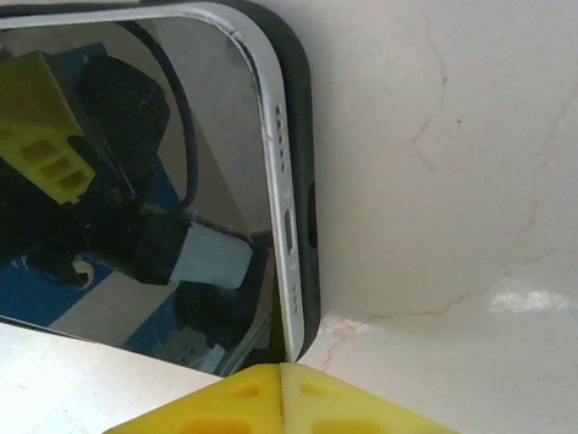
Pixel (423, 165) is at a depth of 0.082m.
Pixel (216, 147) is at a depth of 0.084m.
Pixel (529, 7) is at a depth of 0.068m.
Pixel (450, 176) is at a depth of 0.081m.
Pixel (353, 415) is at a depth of 0.072m.
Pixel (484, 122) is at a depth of 0.076m.
